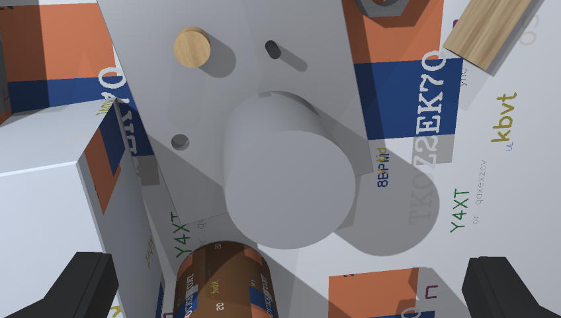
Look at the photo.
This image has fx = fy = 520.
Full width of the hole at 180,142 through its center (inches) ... 0.3
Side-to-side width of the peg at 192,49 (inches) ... 0.6
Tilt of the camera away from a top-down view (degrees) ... 24
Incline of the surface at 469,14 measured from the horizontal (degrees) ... 89
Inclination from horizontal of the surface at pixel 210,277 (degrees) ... 90
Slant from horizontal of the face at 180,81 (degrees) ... 0
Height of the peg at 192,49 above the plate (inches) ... 0.6
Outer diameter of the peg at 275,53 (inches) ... 0.2
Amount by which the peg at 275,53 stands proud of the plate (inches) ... 0.7
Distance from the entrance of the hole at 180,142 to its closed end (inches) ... 0.3
